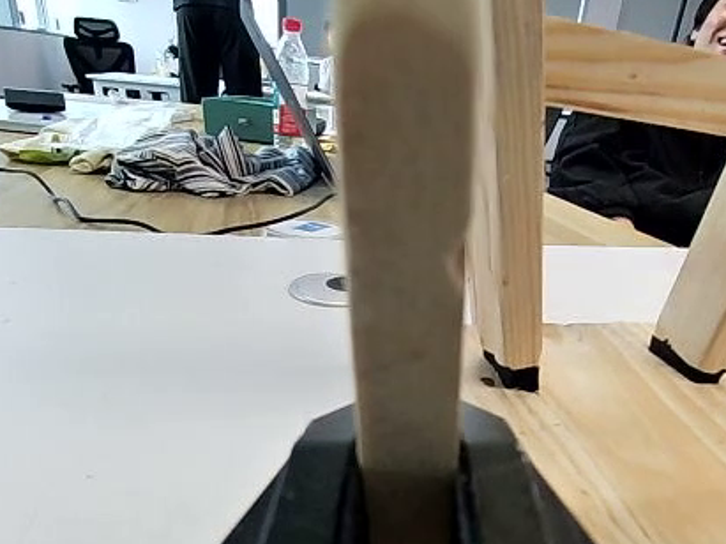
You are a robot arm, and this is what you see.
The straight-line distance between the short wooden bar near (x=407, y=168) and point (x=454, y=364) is 2.2 centimeters.
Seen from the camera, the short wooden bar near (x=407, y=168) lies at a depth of 5.8 centimeters.
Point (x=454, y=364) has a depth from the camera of 6.2 centimeters.
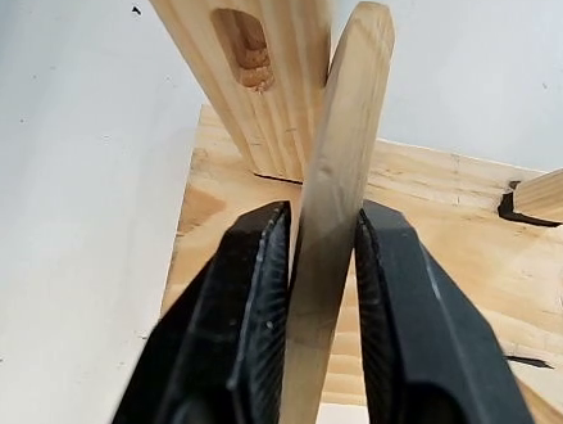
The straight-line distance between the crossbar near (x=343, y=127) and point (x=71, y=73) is 19.6 centimeters.
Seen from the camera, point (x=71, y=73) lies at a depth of 22.5 centimeters.
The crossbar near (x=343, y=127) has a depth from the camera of 9.1 centimeters.
